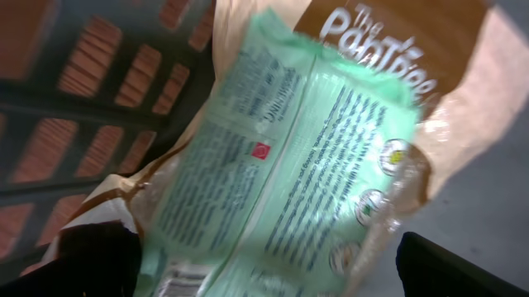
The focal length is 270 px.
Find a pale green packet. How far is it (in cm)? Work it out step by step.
Location: (320, 201)
Endpoints: (272, 173), (370, 218)
Size in the image = √((370 − 272)² + (218 − 173)²) = 108 px
True size ≈ 3.8 cm
Depth = focal length × true size / size in the image = 270 × 3.8 / 108 = 9.5 cm
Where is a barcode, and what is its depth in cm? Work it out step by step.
Location: (184, 276)
Endpoints: (161, 279), (205, 279)
Size in the image = 205 − 161 = 44 px
True size ≈ 1.5 cm
Depth = focal length × true size / size in the image = 270 × 1.5 / 44 = 9.2 cm
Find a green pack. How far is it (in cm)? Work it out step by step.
Location: (298, 145)
Endpoints: (189, 146), (366, 231)
Size in the image = √((366 − 189)² + (231 − 146)²) = 196 px
True size ≈ 6.7 cm
Depth = focal length × true size / size in the image = 270 × 6.7 / 196 = 9.2 cm
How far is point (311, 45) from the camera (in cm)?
9.2
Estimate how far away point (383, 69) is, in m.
0.10
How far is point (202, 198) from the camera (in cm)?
8.8
